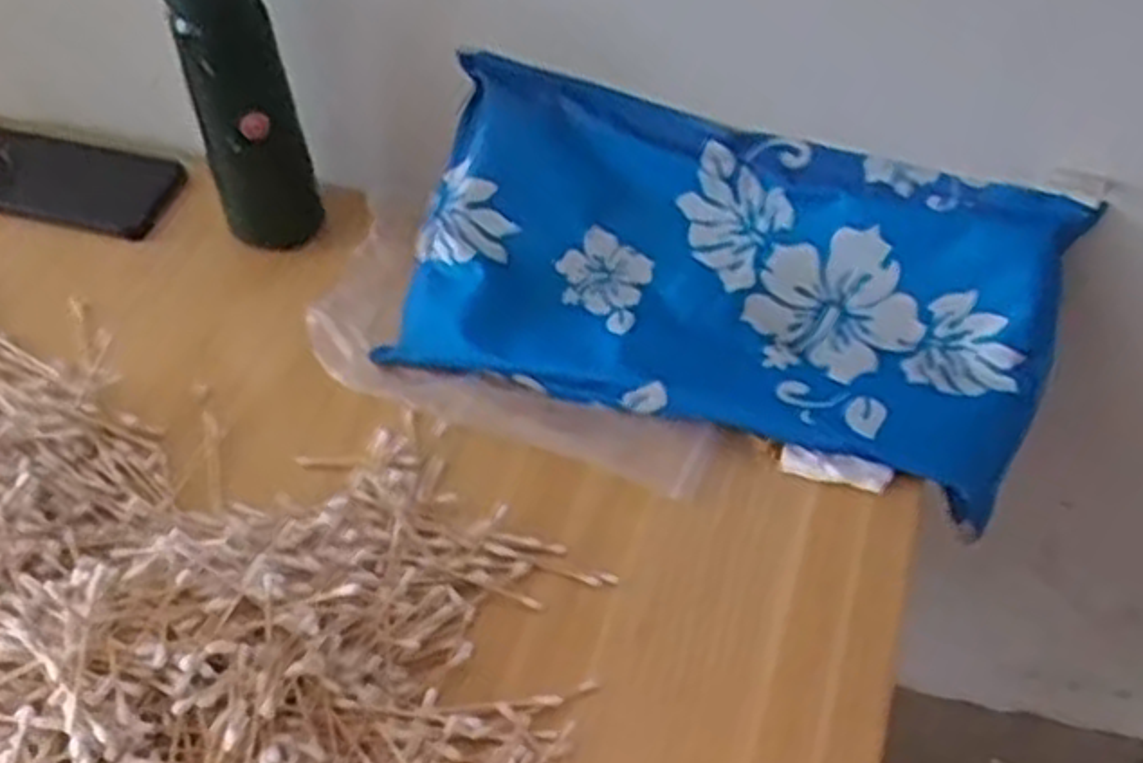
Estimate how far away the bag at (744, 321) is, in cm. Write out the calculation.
Opposite edges: (433, 191), (1054, 363)
True size ≈ 36.2 cm
Size in pixels = √((1054 − 433)² + (363 − 191)²) = 644 px
Focal length ≈ 1120 px
Distance from the camera = focal length × true size / size in pixels = 1120 × 36.2 / 644 = 63.0 cm
